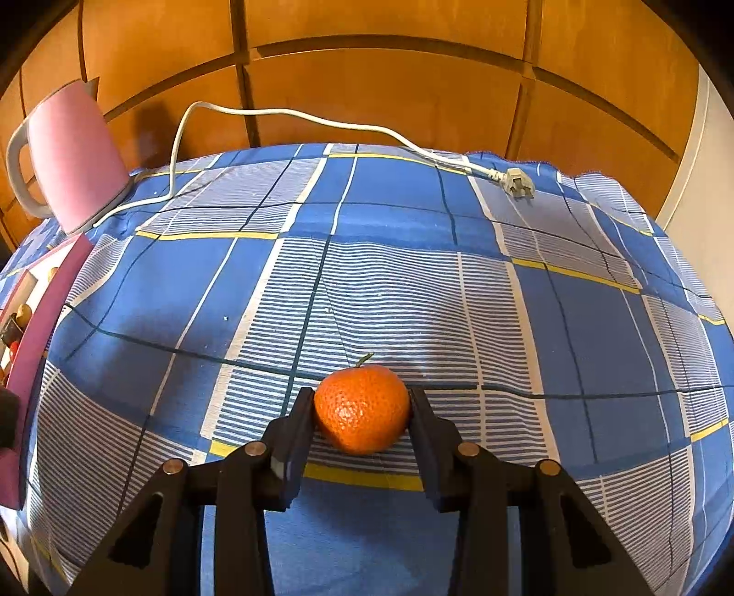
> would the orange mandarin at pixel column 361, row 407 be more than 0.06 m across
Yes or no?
No
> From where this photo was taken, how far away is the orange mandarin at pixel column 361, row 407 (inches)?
3.7
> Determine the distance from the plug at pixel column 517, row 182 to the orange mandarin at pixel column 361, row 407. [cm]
28.4
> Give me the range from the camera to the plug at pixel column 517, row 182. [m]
0.242
